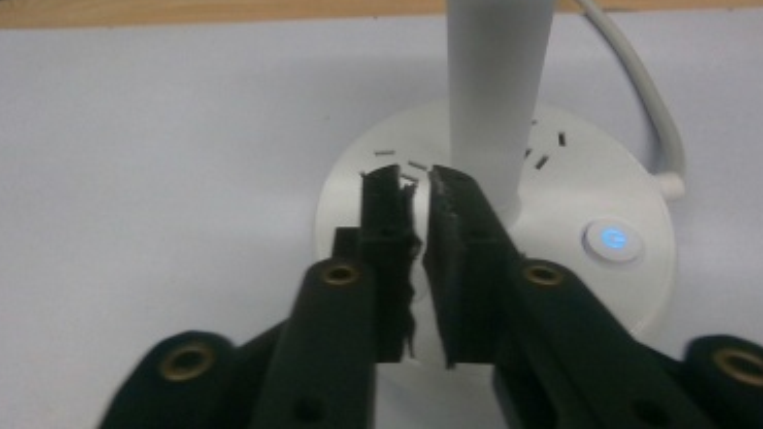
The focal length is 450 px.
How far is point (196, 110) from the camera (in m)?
0.252
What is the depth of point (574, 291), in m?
0.067
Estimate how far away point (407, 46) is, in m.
0.265
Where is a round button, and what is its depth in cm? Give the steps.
Pixel: (613, 240)
Opposite edges: (584, 240), (640, 240)
Span in the image = 640 - 584 = 56 px
Real span: about 1.6 cm
Distance = focal length * real span / span in the image = 450 * 1.6 / 56 = 12.9 cm
